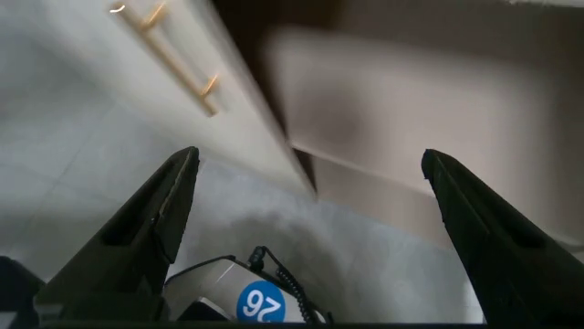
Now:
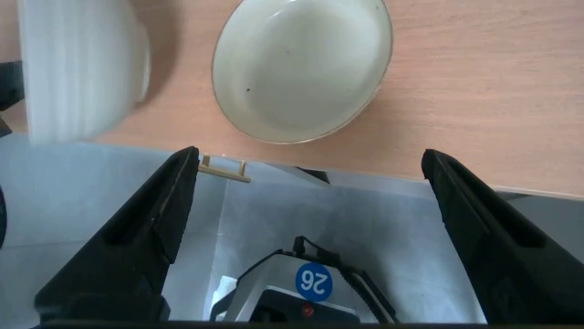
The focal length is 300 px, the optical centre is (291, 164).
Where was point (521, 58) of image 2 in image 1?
out of view
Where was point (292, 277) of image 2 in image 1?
[235, 294]
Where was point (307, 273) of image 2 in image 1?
[256, 294]
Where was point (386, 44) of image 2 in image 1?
out of view
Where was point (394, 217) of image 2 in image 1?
[381, 261]
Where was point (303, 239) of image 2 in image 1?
[264, 251]
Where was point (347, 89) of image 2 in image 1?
out of view
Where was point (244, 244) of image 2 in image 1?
[195, 244]
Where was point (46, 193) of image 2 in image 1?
out of view
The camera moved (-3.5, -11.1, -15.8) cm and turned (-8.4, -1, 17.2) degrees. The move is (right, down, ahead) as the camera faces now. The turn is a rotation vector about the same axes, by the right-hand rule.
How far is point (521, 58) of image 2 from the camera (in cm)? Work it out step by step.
In image 1: out of view, so can't triangulate
Depth by eye ≈ 21.0 cm
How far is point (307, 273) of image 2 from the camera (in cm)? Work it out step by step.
In image 1: (256, 294)
Lens distortion: small
With the camera's turn undone = (256, 294) rotated by (8.4, 1, -17.2) degrees = (294, 248)
Disparity in y = 248 − 273 = -25 px
Pixels from centre = 248 − 164 = 84 px
Depth = (focal length × move down − pixels from centre × move ahead) ÷ disparity = (300 × (-11.1) − 84 × (-15.8)) ÷ (-25) = (-3330 − (-1327.2)) ÷ (-25) = -2002.8 ÷ (-25) = 80.1 cm
